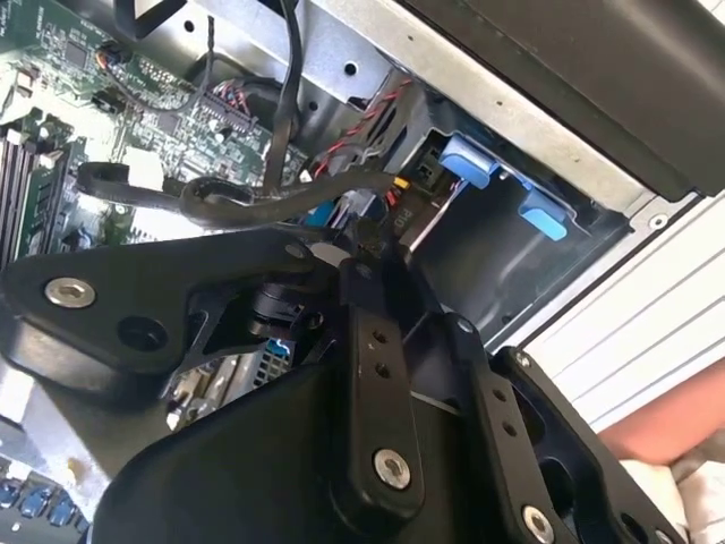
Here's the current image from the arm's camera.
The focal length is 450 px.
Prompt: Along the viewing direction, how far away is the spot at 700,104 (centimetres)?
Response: 11.1 cm

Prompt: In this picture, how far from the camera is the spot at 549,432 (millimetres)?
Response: 100 mm

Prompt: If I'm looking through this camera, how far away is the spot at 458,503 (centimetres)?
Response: 7.2 cm

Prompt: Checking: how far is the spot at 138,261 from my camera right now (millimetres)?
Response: 81 mm

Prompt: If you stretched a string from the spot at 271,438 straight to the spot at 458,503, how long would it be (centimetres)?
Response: 3.2 cm

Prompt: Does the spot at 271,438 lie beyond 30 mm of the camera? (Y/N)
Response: Y

